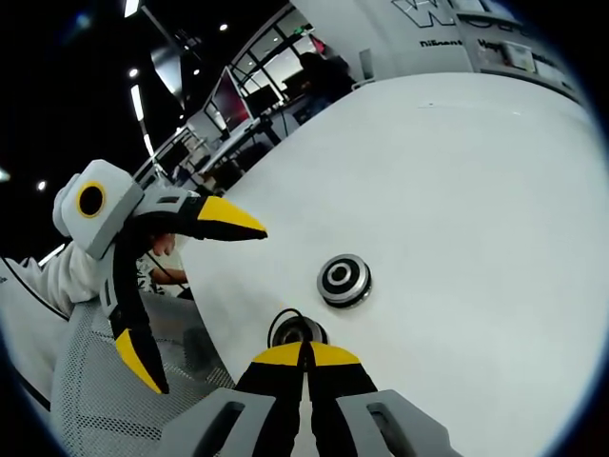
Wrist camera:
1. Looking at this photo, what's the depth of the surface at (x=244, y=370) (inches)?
6.2 in
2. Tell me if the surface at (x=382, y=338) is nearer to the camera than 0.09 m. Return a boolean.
false
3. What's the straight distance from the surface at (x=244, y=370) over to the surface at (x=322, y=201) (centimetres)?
22.5 cm
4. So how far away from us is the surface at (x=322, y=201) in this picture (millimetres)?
269 mm
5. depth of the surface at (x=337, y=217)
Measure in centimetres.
23.0 cm
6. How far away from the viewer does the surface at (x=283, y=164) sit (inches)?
18.4 in
